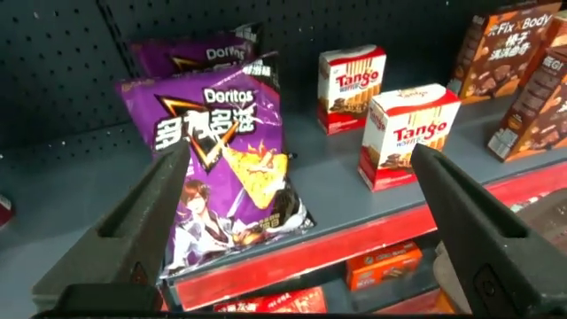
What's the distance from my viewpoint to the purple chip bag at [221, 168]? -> Roughly 13.2 inches
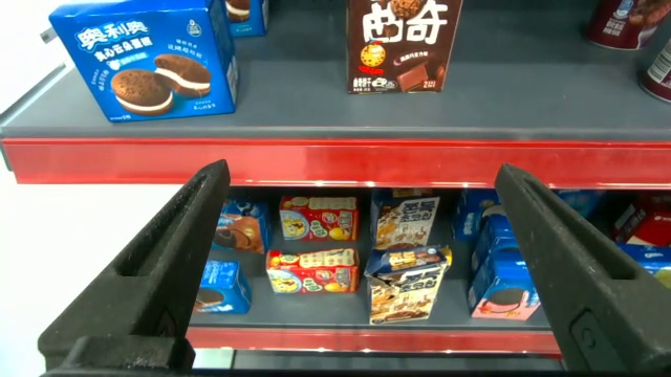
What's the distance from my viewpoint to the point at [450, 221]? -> Roughly 29.3 inches
